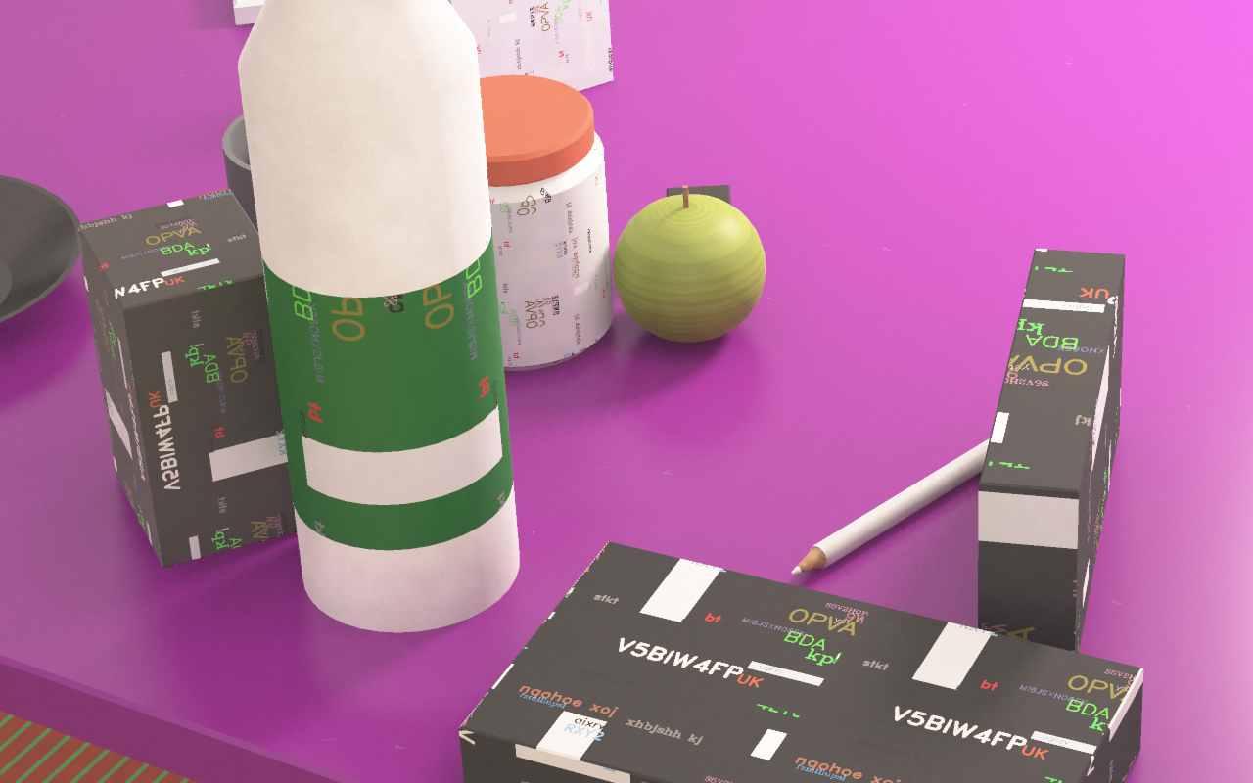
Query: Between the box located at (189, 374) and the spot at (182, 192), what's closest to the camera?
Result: box located at (189, 374)
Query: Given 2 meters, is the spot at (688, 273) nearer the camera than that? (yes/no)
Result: yes
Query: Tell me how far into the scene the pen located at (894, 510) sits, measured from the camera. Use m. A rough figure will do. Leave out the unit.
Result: 1.4
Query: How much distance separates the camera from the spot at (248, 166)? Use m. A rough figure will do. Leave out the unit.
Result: 1.5
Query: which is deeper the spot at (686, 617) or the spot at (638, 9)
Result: spot at (638, 9)
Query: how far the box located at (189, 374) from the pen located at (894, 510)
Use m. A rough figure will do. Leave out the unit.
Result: 0.3
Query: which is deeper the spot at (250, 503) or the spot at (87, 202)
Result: spot at (87, 202)
